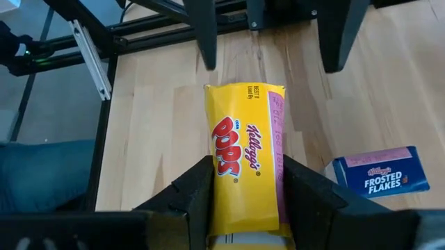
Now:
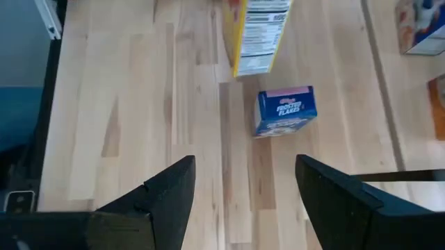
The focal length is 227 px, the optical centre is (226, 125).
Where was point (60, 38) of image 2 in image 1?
[109, 98]
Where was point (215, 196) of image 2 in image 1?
out of view
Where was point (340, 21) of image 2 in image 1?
[423, 41]
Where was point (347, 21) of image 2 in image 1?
[434, 40]
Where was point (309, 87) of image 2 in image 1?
[409, 148]
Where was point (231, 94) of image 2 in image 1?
[289, 147]
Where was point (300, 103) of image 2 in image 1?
[399, 174]
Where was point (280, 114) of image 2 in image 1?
[371, 191]
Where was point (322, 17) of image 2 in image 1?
[397, 40]
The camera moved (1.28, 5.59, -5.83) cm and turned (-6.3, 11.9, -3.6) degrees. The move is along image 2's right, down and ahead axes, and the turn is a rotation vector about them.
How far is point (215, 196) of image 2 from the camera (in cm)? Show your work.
Match in image 1: out of view, so can't triangulate
Estimated depth ≈ 38.1 cm
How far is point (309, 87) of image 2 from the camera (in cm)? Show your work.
Match in image 1: (409, 148)
Lens distortion: small
Corrected for the turn = (409, 148) rotated by (6.3, -11.9, 3.6) degrees = (340, 130)
Disparity in y = 130 − 87 = 43 px
Pixels from centre = 130 − 125 = 5 px
Depth = (focal length × move down − pixels from centre × move ahead) ÷ disparity = (227 × 5.59 − 5 × (-5.83)) ÷ 43 = (1268.93 − (-29.15)) ÷ 43 = 1298.08 ÷ 43 = 30.2 cm
